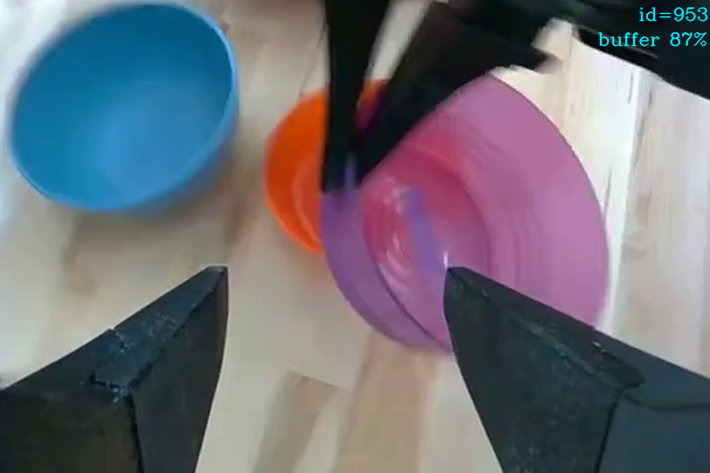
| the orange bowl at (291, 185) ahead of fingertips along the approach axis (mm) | 221 |
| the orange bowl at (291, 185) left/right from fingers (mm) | 11 to the left |
